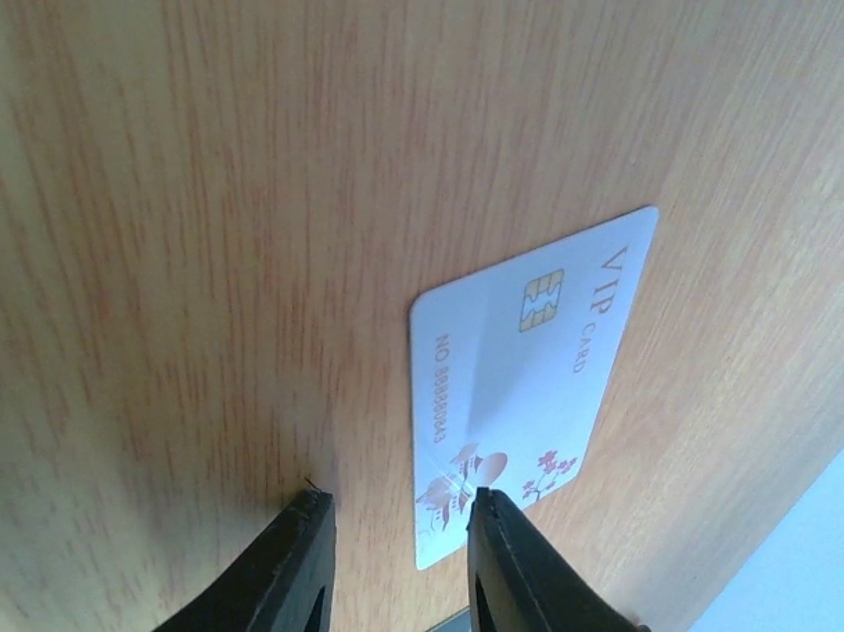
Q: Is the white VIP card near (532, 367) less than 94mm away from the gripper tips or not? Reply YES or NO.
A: YES.
